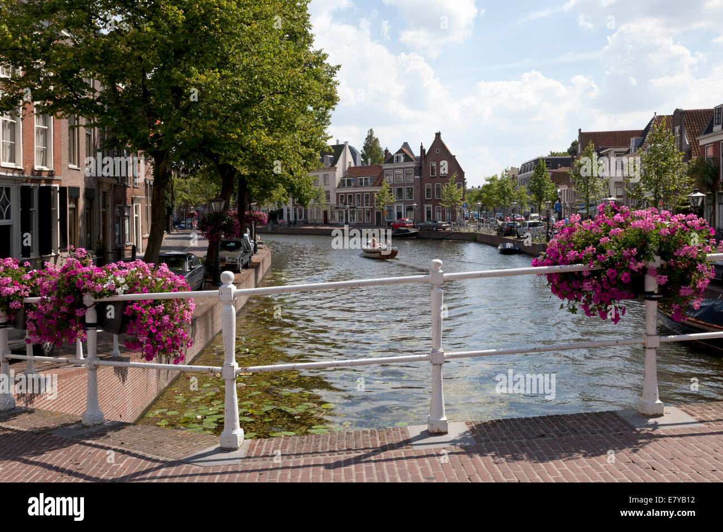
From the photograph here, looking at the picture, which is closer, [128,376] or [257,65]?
[128,376]

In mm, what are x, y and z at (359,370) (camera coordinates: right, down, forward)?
(-42, 2241, 13484)

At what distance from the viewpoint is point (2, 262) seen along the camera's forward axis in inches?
261

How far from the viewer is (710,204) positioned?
41656 mm

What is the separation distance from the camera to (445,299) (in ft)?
85.1

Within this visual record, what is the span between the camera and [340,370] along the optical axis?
13.4 m

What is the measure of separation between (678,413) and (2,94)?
17705mm

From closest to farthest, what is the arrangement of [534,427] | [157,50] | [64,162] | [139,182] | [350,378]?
[534,427] < [350,378] < [157,50] < [64,162] < [139,182]

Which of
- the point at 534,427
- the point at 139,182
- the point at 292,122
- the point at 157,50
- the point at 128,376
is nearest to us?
the point at 534,427

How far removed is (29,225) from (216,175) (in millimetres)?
11998

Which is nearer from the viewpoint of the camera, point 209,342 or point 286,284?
point 209,342

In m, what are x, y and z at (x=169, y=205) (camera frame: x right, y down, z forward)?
(-14.32, -4.55, 47.12)

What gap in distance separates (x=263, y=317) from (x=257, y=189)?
15188 millimetres

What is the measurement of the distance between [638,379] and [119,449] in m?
11.2

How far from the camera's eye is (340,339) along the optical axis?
56.0 feet

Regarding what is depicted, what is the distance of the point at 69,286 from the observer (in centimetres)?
564

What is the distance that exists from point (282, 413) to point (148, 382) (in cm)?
211

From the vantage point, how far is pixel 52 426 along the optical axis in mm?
5613

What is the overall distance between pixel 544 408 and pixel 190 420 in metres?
5.75

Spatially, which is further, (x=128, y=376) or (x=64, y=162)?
(x=64, y=162)

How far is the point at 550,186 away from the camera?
242 ft

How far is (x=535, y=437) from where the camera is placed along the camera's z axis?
477cm

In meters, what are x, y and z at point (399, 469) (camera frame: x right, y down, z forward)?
(0.26, 1.37, 4.26)
